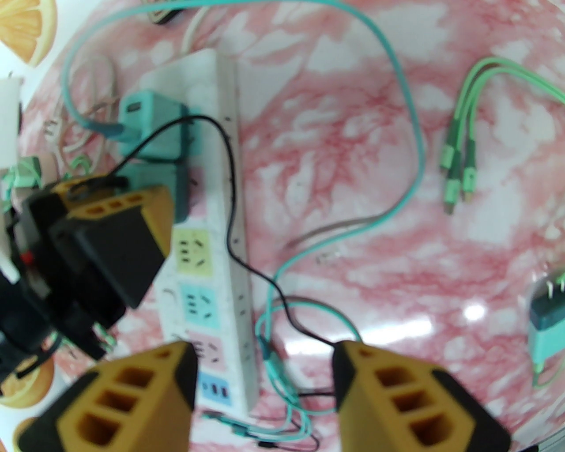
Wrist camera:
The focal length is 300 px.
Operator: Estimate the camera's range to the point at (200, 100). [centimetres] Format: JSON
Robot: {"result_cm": 18.5}
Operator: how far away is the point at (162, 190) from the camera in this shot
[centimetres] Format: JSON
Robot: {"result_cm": 15.9}
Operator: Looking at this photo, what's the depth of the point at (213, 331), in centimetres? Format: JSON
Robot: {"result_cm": 20.7}
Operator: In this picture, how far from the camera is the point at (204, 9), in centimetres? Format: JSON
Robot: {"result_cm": 20.9}
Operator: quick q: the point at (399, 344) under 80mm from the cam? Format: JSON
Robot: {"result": false}
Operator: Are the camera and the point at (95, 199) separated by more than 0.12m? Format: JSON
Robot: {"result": true}
